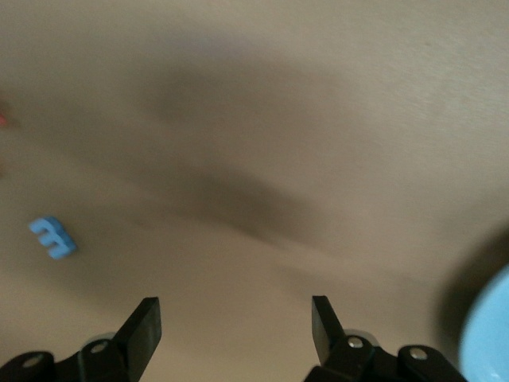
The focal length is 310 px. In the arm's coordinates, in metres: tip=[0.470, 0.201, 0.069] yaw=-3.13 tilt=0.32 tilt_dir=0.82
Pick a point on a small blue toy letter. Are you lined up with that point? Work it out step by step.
Small blue toy letter: at (56, 238)
Where the gripper would land: (261, 239)
Offset right in the picture ≈ -0.181 m
Offset up in the picture ≈ -0.014 m
Picture right, in the arm's axes = (cos(yaw), sin(yaw)) = (cos(-3.13), sin(-3.13)) = (-1.000, -0.012)
Picture up, in the arm's axes = (-sin(yaw), cos(yaw)) = (0.012, -1.000)
Move = offset right × picture right + offset up × picture up = -0.181 × (-1.000, -0.012) + (-0.014) × (0.012, -1.000) = (0.181, 0.016) m
Goal = tip + move = (0.470, 0.201) + (0.181, 0.016) = (0.651, 0.217) m
Length of the move = √(0.181² + 0.016²) = 0.182 m
Lined up (within 0.02 m)? 0.182 ≥ 0.02, so no
